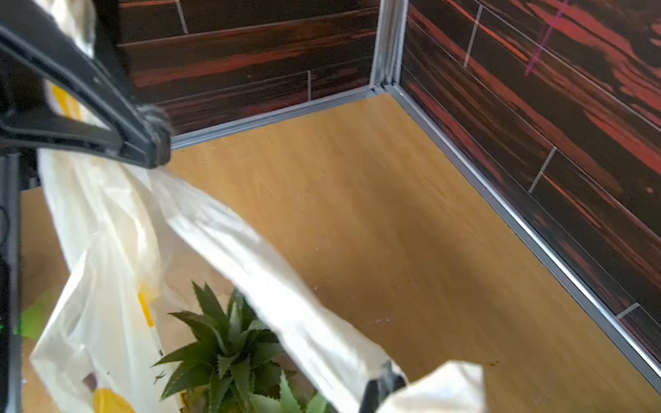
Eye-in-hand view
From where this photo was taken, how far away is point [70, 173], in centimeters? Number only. 18
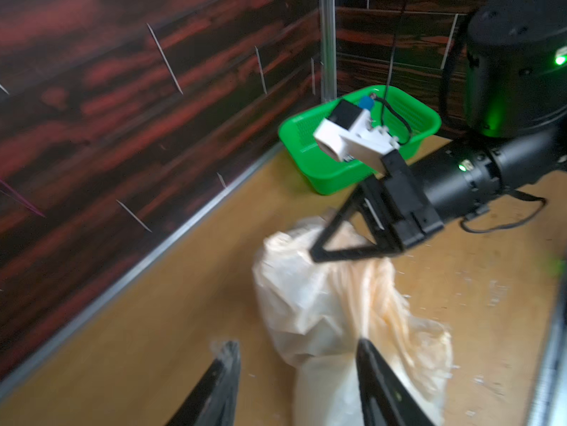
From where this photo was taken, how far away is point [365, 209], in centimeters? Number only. 20
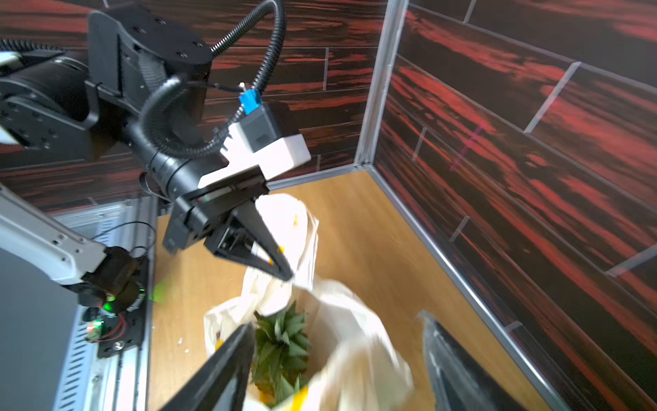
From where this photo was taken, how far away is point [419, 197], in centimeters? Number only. 74
